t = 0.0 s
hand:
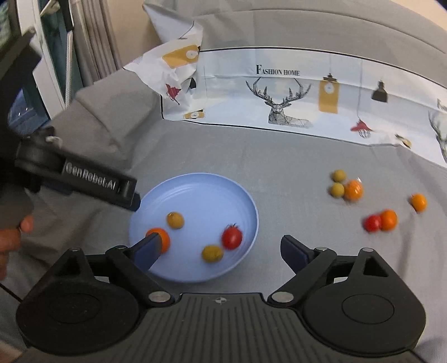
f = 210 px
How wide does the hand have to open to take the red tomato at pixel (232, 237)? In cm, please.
Approx. 3.4 cm.
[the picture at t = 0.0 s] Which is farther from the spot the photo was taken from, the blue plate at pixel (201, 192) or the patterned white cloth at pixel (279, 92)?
The patterned white cloth.
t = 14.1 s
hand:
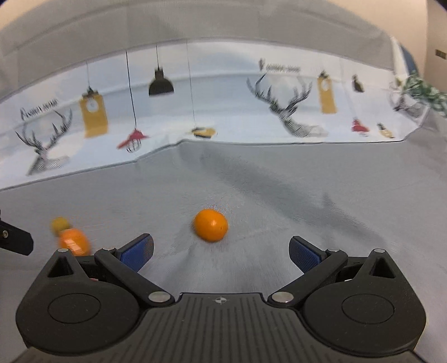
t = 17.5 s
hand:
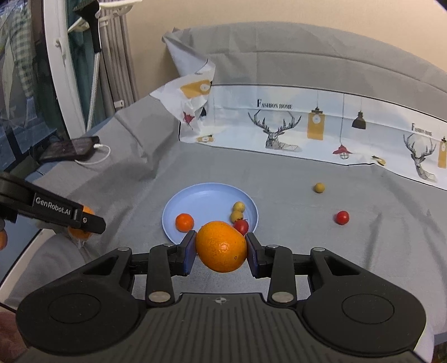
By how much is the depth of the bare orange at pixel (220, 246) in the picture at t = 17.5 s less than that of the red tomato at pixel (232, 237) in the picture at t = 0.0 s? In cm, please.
16.6 cm.
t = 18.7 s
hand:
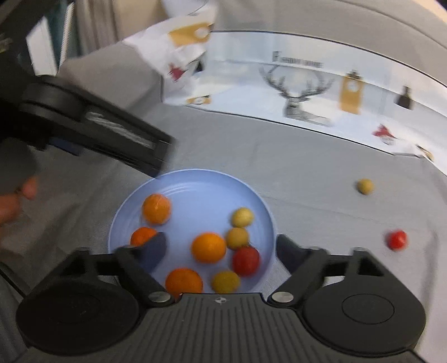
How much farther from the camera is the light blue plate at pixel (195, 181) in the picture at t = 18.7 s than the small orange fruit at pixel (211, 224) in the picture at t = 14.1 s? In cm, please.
7.4 cm.
